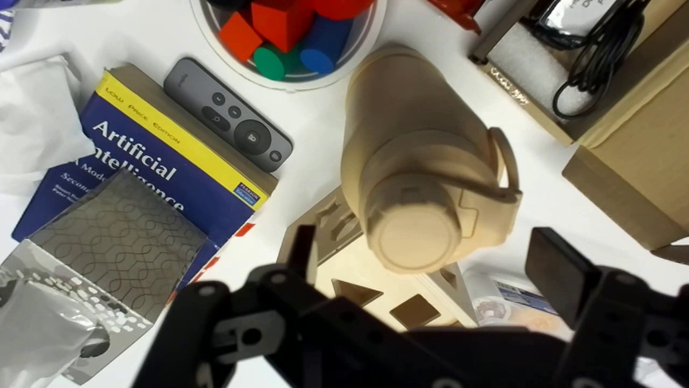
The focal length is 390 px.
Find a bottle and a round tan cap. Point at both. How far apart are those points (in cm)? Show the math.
Bottle: at (427, 160), depth ≈ 17.7 cm
Round tan cap: at (412, 222), depth ≈ 16.5 cm
Difference across the image ≈ 2.8 cm
Depth difference = 17.7 - 16.5 = 1.2 cm
Distance = √(difference across the image² + depth difference²) = √(2.8² + 1.2²) = 3.0 cm
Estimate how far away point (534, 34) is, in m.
0.35
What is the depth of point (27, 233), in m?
0.44
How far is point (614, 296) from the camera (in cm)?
10.5
